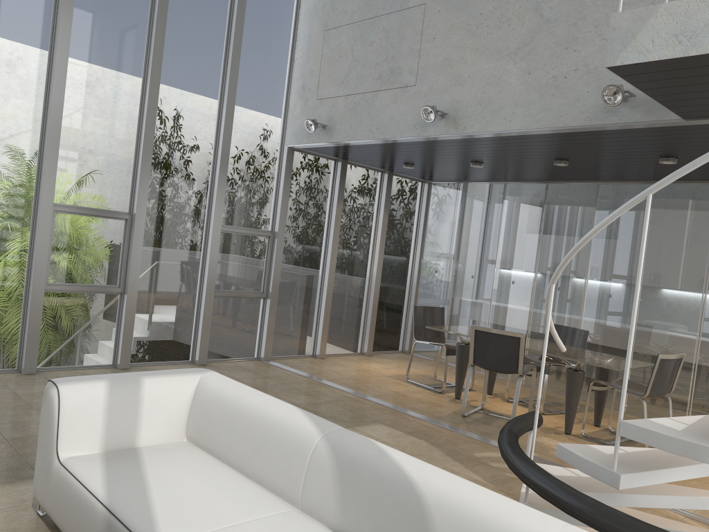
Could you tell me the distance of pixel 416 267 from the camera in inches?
375

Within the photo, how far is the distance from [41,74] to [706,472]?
6.00 metres

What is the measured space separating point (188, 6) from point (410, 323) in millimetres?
5412

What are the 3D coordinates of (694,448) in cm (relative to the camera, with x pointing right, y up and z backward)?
(118, -63, -213)

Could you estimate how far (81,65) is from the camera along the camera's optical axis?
593cm

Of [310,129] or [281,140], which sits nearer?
[310,129]

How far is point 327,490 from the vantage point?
8.40ft

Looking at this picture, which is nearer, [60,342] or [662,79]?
[662,79]

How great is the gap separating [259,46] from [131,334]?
11.9 feet

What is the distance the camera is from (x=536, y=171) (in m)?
7.32

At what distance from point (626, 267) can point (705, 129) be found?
2.99 metres

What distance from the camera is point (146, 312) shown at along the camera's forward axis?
6.65 metres

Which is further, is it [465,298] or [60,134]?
[465,298]

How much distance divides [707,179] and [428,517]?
5816 millimetres

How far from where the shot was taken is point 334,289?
27.9 feet

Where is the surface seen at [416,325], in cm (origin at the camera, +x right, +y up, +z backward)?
(75, -73, -747)

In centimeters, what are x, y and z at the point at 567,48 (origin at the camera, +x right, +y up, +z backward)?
(172, 176, -497)

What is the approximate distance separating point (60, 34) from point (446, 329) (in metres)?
4.90

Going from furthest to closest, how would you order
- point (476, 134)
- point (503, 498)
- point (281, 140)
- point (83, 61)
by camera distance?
point (281, 140), point (83, 61), point (476, 134), point (503, 498)

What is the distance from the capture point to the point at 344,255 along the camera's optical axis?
8568mm

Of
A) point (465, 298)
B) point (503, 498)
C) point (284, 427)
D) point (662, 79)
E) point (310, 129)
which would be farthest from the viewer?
point (465, 298)

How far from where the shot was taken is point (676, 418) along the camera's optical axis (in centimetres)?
248

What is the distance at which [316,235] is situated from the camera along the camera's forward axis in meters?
8.18
